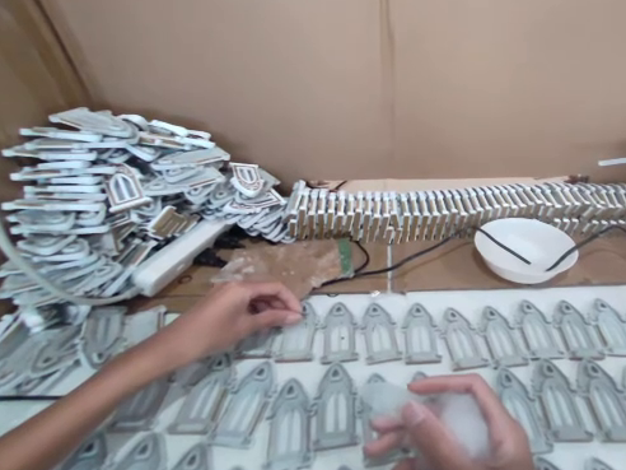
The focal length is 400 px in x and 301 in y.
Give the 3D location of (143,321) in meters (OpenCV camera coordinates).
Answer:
(-0.166, 0.109, 0.518)

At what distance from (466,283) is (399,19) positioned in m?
0.404

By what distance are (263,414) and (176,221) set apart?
264 mm

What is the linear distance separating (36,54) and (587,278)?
0.688 meters

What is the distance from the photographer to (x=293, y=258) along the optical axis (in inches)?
21.13

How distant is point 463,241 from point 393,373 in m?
0.224

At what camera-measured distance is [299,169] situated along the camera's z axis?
21.92 inches

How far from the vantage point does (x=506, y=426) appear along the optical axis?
275mm

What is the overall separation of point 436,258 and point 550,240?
5.77 inches

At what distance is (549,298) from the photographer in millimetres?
442

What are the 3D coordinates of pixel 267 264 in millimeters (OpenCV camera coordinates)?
(-47, 42, 530)

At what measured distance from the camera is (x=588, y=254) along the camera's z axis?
0.479m

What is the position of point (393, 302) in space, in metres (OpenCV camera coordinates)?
(0.093, 0.097, 0.478)

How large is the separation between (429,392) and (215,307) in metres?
0.198

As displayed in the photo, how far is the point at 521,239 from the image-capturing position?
47.4 cm

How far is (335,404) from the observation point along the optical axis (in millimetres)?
408

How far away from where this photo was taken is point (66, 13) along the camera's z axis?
0.421 m

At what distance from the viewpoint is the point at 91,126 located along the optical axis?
45.5cm
